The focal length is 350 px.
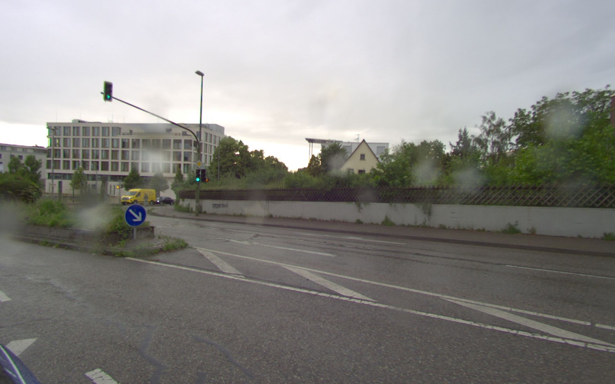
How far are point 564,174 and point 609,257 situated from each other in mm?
4355

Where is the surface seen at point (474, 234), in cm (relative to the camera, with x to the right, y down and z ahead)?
(593, 146, 1287)

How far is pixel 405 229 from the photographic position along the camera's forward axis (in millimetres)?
14557

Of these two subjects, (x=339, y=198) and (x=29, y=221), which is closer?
(x=29, y=221)

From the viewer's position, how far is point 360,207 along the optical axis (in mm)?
16585

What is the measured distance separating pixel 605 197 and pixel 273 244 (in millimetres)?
10098

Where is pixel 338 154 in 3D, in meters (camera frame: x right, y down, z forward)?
(6.54, -7.92, 76.62)

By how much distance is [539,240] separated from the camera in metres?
11.0

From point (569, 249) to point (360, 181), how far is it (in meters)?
8.70

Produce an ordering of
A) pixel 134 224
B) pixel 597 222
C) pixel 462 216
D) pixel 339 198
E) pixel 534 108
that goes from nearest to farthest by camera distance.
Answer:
pixel 134 224 < pixel 597 222 < pixel 462 216 < pixel 339 198 < pixel 534 108

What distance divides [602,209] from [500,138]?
58.7 m

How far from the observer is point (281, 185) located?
2363cm

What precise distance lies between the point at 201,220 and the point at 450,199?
46.7 feet

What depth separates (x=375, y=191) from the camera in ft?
52.9

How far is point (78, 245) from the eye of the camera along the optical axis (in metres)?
9.09

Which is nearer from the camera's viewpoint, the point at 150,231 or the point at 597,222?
the point at 150,231

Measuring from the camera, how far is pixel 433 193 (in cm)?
1480

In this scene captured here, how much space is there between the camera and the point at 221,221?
20.2m

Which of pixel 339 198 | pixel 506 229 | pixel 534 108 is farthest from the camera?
pixel 534 108

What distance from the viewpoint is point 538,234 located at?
39.7ft

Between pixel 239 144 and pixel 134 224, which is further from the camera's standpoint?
pixel 239 144

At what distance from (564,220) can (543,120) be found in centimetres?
3924

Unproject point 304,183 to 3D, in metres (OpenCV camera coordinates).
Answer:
(-0.18, -0.50, 20.87)
